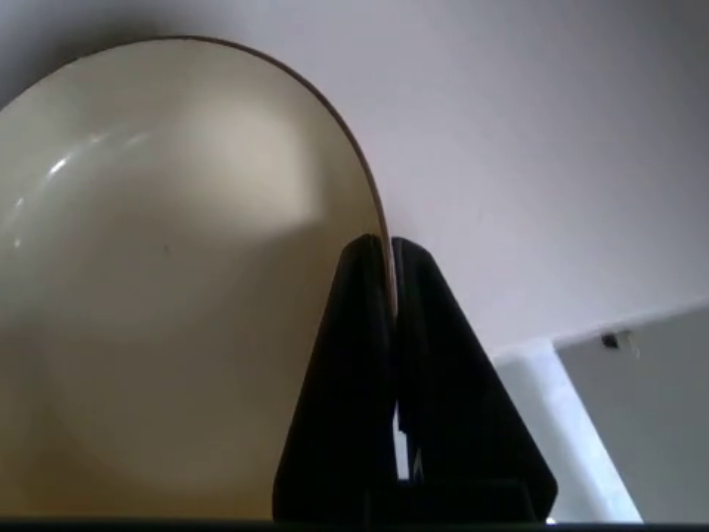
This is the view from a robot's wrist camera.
| farther from viewpoint point 693,494 vs point 177,237 | point 693,494 |
| the small bowl @ 145,281 depth value | 161 millimeters |
| viewer distance to point 163,444 | 152 millimeters |
| point 64,186 range from camera | 162 millimeters |
| depth at point 284,191 | 152 millimeters |
| depth to point 155,116 | 157 millimeters |
